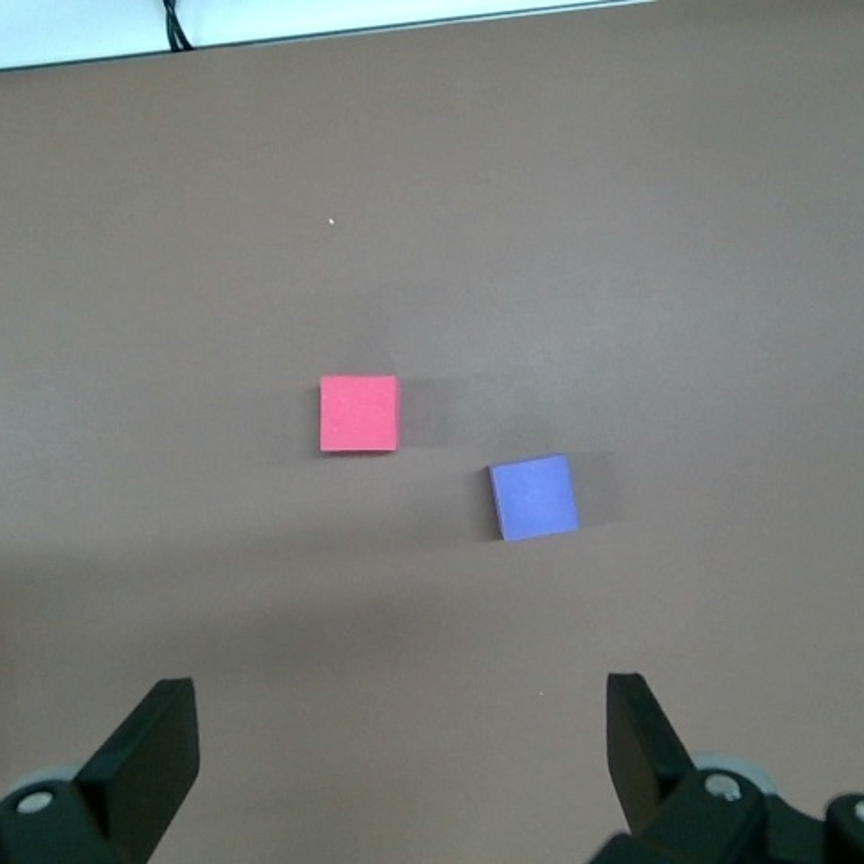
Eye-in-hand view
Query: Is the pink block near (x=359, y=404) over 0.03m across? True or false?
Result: True.
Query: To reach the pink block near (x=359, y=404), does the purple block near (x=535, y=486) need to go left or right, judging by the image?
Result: Left.
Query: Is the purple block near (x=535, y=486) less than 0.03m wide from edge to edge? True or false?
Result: False.
